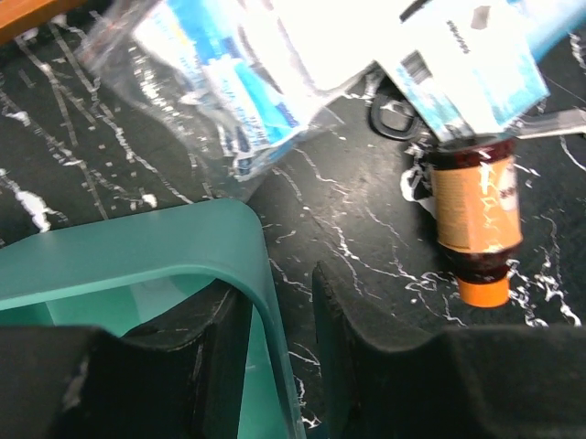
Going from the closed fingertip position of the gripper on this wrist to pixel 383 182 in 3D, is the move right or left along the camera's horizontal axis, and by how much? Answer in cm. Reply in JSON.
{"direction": "right", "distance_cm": 6.2}

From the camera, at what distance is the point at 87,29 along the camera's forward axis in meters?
0.190

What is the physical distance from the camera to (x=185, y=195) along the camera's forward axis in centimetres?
21.7

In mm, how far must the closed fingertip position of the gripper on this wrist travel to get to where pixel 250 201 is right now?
81

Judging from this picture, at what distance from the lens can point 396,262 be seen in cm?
23.8

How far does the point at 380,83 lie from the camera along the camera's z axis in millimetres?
208

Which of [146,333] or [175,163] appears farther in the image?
[175,163]

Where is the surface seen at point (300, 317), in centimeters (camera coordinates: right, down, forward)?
(1.0, 6.5, 24.4)

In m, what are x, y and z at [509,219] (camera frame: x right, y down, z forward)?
(0.119, -0.001, 0.189)

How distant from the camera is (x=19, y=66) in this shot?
0.193 m

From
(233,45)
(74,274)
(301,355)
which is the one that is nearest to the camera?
(74,274)

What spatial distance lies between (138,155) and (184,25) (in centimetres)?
7.7

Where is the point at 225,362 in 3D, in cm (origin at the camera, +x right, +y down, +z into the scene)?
(-1.4, 3.3, 8.3)

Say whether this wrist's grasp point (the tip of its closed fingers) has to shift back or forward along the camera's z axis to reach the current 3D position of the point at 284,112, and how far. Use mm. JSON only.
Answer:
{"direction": "forward", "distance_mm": 39}

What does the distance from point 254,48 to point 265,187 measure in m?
0.078

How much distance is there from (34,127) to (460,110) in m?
0.240

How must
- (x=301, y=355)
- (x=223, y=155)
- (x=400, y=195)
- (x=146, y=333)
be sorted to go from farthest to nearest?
1. (x=301, y=355)
2. (x=400, y=195)
3. (x=223, y=155)
4. (x=146, y=333)

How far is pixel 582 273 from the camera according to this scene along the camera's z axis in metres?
0.251

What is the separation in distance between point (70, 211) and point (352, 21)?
191 millimetres

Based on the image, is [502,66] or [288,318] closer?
[502,66]

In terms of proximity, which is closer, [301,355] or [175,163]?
[175,163]

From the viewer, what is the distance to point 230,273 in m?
0.110

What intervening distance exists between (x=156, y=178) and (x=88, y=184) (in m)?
0.040

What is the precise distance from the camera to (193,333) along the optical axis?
74 mm

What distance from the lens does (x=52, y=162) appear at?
0.677ft

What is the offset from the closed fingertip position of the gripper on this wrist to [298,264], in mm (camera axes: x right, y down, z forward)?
(9, 9, 84)

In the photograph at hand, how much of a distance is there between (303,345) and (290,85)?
16.9 cm
